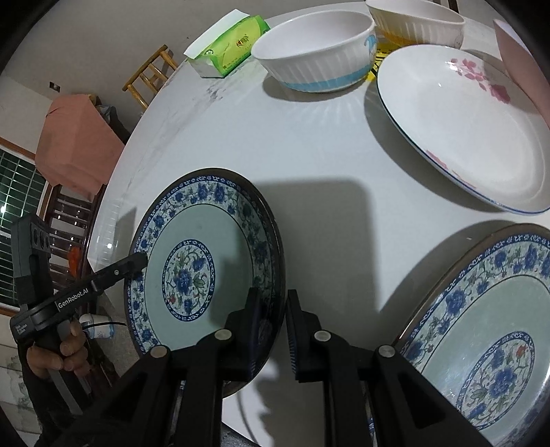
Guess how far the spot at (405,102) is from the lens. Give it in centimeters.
approx. 11.0 cm
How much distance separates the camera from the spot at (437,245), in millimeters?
approx. 96 mm
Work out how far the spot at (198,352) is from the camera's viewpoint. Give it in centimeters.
approx. 6.7 cm
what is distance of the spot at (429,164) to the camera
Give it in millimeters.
approx. 107 mm
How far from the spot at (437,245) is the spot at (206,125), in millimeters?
approx. 277 mm
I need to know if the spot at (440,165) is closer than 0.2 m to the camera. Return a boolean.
true
